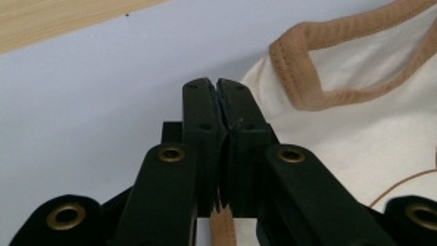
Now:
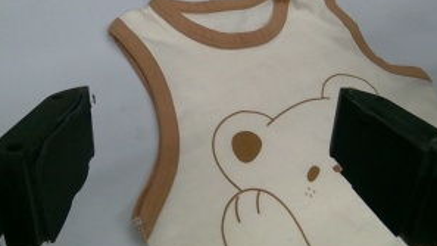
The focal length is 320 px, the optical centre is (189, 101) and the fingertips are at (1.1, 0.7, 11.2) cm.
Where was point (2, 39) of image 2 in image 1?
[19, 122]
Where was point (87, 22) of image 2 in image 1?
[118, 87]
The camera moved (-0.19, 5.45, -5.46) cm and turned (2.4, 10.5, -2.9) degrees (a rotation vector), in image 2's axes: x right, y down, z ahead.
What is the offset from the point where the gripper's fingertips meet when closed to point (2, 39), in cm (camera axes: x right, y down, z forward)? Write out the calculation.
Match in image 1: (19, 122)
Lens distortion: small
Corrected for the turn = (19, 122) rotated by (-2.4, -10.5, 2.9) degrees = (-67, 128)
Disparity in y = 128 − 39 = 89 px
Pixels from centre = 128 − 101 = 27 px
Depth = (focal length × move down − pixels from centre × move ahead) ÷ disparity = (320 × 5.45 − 27 × (-5.46)) ÷ 89 = (1744 − (-147.42)) ÷ 89 = 1891.42 ÷ 89 = 21.3 cm
Right of the camera ≈ -12.7 cm
Down from the camera ≈ -4.2 cm
From the fingertips = (right, down, depth) − fingertips = (-12.7, -4.2, 21.3) − (1.1, 0.7, 11.2) = (-13.8, -4.9, 10.1) cm
Is that point where the fingertips would close? no
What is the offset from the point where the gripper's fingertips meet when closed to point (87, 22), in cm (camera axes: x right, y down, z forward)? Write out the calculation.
Match in image 1: (118, 87)
Lens distortion: small
Corrected for the turn = (118, 87) rotated by (-2.4, -10.5, 2.9) degrees = (54, 95)
Disparity in y = 95 − 22 = 73 px
Pixels from centre = 95 − 101 = -6 px
Depth = (focal length × move down − pixels from centre × move ahead) ÷ disparity = (320 × 5.45 − (-6) × (-5.46)) ÷ 73 = (1744 − 32.76) ÷ 73 = 1711.24 ÷ 73 = 23.4 cm
Right of the camera = (x − centre x) × depth ÷ focal length = (87 − 189) × 23.4 ÷ 320 = -7.5 cm
Down from the camera = (y − centre y) × depth ÷ focal length = (22 − 101) × 23.4 ÷ 320 = -5.8 cm
From the fingertips = (right, down, depth) − fingertips = (-7.5, -5.8, 23.4) − (1.1, 0.7, 11.2) = (-8.6, -6.5, 12.2) cm
Is that point where the fingertips would close? no
